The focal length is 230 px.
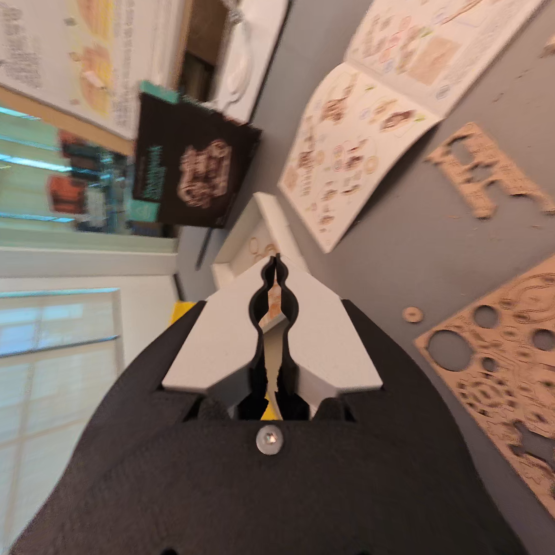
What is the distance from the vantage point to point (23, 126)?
4.303 meters

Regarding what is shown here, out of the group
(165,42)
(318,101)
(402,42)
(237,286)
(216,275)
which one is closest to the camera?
(237,286)

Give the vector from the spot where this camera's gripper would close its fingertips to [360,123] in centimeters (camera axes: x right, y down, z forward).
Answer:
(7.8, -13.0, 6.6)

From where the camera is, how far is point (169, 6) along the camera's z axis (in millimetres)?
273

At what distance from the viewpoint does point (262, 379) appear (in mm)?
362

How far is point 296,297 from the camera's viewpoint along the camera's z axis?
0.098 m

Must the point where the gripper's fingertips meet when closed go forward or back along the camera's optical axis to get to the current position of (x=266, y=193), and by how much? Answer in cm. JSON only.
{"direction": "forward", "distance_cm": 21.2}

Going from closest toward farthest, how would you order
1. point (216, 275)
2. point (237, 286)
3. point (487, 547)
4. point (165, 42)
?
point (487, 547) → point (237, 286) → point (165, 42) → point (216, 275)

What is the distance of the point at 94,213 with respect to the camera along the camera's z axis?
309.6 centimetres

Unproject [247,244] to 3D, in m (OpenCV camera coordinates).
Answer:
(-0.053, -0.058, 0.410)

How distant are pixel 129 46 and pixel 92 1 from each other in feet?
0.148

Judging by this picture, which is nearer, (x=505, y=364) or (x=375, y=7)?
(x=505, y=364)

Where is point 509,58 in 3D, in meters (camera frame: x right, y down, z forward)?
(0.151, -0.143, 0.152)

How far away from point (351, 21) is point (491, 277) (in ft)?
0.939

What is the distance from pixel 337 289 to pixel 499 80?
0.197 meters

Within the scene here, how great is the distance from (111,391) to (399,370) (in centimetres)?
8.2

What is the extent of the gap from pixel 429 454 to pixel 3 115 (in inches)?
285.07

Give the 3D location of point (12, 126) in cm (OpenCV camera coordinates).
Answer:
(-477.2, -272.3, 419.0)

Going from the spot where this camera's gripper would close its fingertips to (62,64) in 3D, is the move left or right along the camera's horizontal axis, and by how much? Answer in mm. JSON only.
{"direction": "left", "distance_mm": 278}

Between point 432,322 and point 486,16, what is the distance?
216 millimetres

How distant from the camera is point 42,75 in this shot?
307 mm

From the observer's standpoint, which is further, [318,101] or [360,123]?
[318,101]

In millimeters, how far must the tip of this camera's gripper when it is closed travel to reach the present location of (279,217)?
192

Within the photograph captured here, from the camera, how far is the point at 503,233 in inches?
6.09

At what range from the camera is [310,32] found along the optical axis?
0.287m

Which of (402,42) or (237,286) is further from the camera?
(402,42)

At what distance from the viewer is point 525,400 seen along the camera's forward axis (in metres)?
0.146
